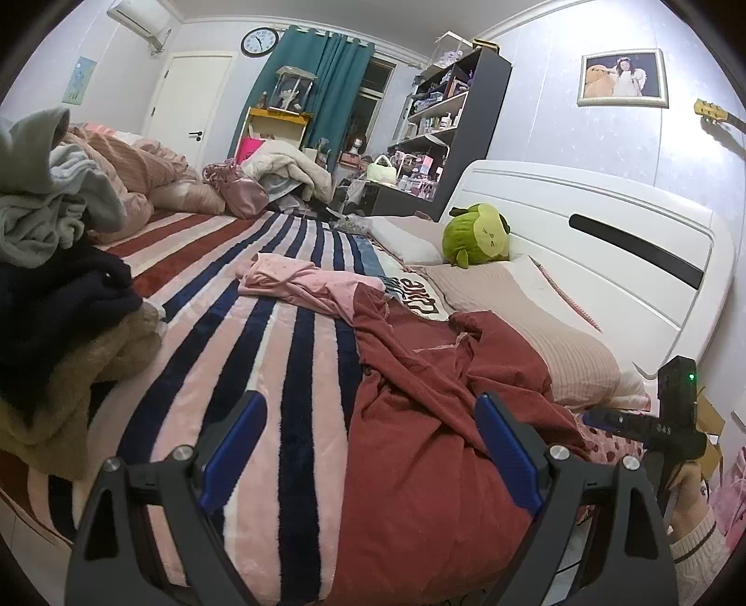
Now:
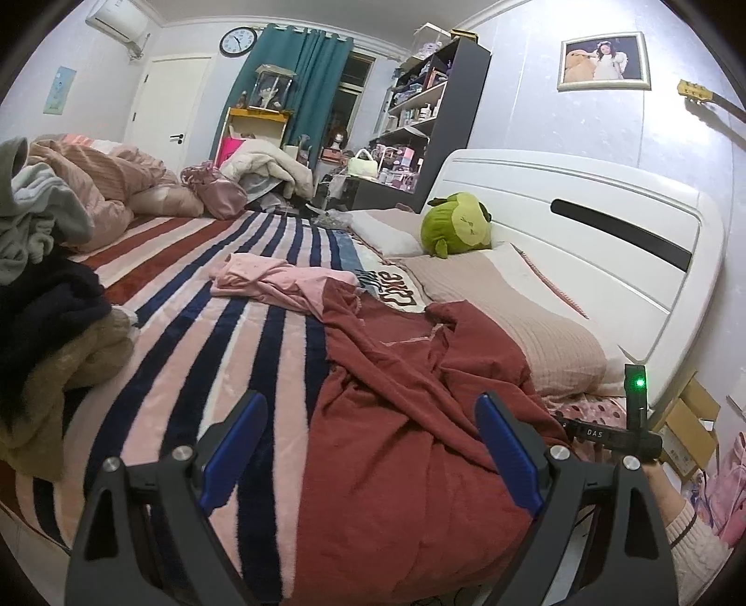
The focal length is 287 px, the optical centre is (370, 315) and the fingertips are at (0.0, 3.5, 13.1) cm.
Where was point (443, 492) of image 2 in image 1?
[474, 492]
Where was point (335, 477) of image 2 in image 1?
[375, 478]
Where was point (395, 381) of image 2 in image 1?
[428, 386]
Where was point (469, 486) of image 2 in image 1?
[496, 488]
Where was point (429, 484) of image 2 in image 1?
[462, 485]
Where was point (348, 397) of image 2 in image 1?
[385, 401]
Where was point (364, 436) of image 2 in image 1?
[401, 439]
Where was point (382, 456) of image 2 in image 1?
[418, 458]
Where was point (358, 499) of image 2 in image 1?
[397, 499]
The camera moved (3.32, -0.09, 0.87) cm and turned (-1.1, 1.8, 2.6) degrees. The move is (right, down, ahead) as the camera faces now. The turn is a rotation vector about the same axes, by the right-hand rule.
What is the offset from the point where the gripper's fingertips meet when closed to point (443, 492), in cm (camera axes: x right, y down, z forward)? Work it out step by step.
In image 1: (474, 492)
Lens distortion: too large to triangulate
Depth ≈ 22.3 cm
Right of the camera ≈ 6.8 cm
Down from the camera ≈ 16.4 cm
Offset = (right, down, depth) − fingertips = (6.8, 16.4, 22.3) − (0.0, 3.5, 13.1) = (6.8, 12.9, 9.2) cm
Between the fingers? no
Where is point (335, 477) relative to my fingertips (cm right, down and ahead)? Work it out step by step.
In image 1: (375, 478)
Lens distortion: too large to triangulate
Depth ≈ 20.9 cm
Right of the camera ≈ -2.9 cm
Down from the camera ≈ 13.4 cm
Offset = (right, down, depth) − fingertips = (-2.9, 13.4, 20.9) − (0.0, 3.5, 13.1) = (-2.9, 9.9, 7.8) cm
Between the fingers? no
